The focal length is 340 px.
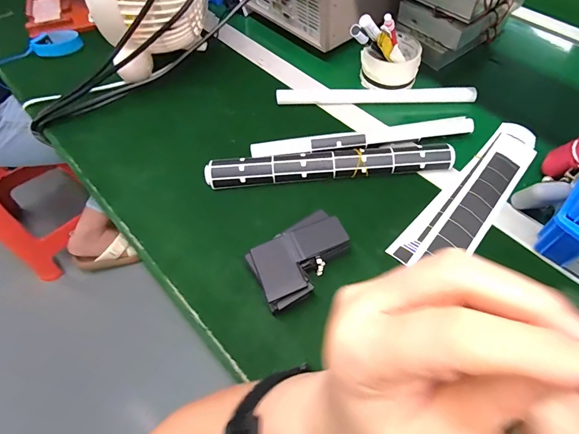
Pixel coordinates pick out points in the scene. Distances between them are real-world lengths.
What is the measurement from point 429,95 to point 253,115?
265 mm

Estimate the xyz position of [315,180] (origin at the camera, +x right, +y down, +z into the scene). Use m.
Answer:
(0.034, -0.045, 0.414)

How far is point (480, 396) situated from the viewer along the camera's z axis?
0.351 feet

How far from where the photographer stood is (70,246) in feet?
3.773

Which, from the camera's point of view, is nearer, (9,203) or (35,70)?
(35,70)

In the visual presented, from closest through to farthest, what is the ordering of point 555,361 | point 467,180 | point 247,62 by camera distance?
point 555,361, point 467,180, point 247,62

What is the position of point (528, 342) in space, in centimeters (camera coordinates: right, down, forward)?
(6.4, 3.3, 8.6)

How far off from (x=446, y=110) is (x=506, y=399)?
0.480 metres

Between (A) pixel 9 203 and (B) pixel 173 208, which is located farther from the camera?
(A) pixel 9 203

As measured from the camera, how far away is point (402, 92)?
1.648 feet

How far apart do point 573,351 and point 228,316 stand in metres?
0.301

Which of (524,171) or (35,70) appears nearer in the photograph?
(524,171)

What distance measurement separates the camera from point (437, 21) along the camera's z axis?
51.1 cm

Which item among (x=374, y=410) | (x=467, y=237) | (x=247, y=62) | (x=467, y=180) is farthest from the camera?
(x=247, y=62)

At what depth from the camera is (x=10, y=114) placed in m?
0.814

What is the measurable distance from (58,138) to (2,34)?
41.7 centimetres

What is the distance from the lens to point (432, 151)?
401 millimetres

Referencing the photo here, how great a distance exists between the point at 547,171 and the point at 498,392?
0.403 meters

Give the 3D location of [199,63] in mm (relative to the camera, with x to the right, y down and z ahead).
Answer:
(-141, -251, 571)

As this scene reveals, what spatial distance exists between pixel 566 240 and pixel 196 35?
560mm

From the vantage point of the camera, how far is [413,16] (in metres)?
0.534

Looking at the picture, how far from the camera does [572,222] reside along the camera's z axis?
0.962ft

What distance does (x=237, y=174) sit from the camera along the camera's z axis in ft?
1.359
